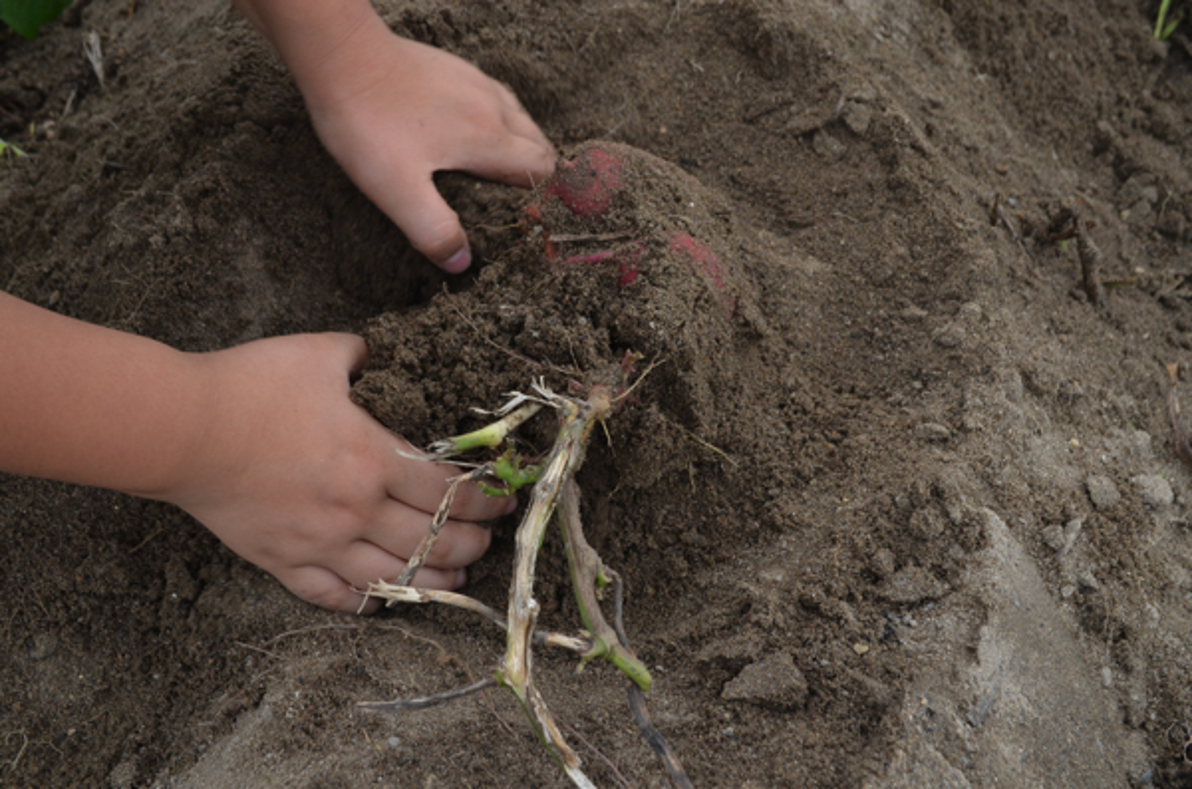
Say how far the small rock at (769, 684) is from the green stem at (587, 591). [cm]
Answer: roughly 9.4 cm
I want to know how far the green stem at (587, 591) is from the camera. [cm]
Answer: roughly 44.5 cm
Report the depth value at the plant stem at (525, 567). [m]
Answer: roughly 0.424 m
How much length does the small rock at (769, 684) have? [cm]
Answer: roughly 3.8 cm
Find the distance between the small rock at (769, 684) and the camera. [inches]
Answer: roughly 18.1 in
